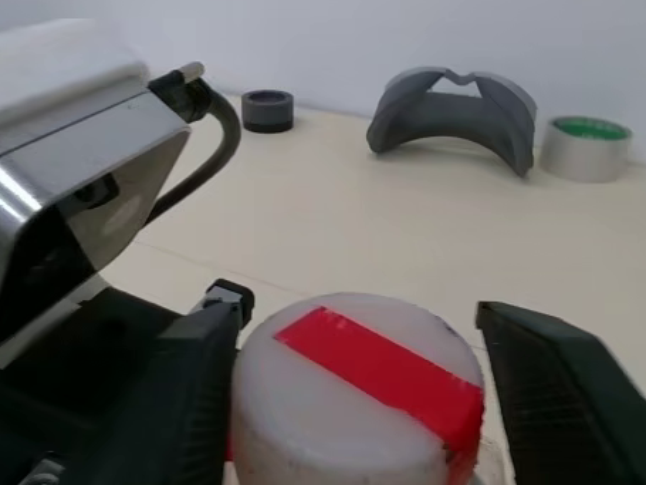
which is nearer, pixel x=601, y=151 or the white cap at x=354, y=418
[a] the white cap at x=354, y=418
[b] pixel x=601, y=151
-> a
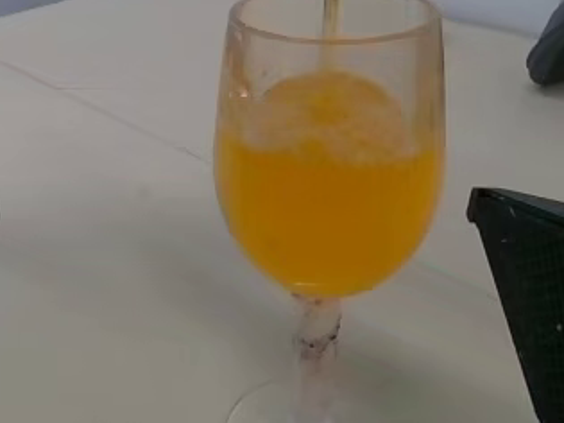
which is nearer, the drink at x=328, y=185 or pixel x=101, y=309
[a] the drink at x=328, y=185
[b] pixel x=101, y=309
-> a
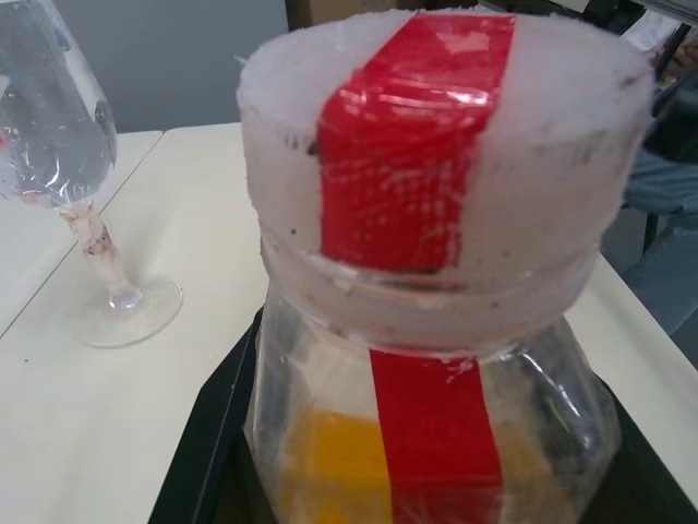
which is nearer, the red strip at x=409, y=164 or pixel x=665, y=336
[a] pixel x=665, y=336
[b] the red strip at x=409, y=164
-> b
